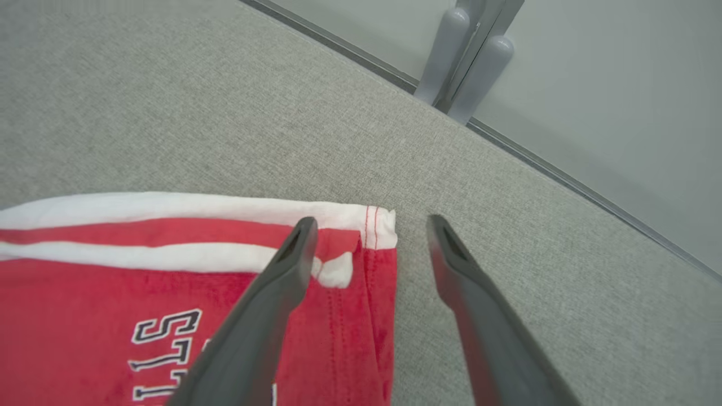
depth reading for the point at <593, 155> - 16.0in
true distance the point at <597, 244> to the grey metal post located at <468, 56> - 11.6in
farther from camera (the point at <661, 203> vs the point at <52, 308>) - The point at <661, 203>
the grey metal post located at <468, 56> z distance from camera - 14.5in
